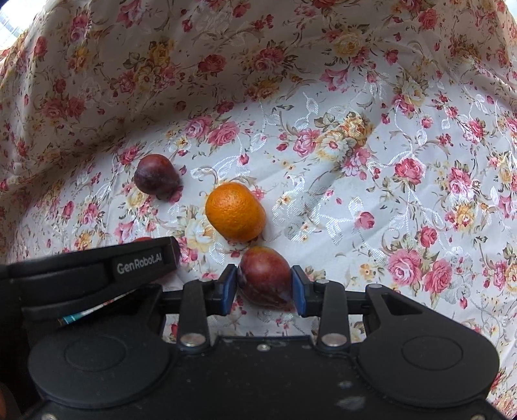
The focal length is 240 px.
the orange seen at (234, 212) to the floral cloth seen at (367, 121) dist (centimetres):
13.8
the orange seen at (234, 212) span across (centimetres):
4.3
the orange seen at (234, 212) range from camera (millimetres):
153
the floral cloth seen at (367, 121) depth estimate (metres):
0.186
